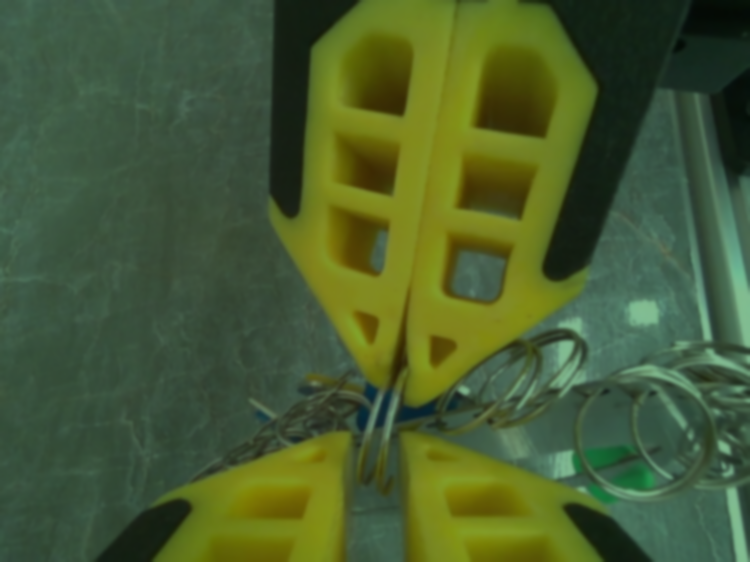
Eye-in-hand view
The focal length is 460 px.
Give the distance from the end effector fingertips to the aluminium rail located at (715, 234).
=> 28.4 cm.
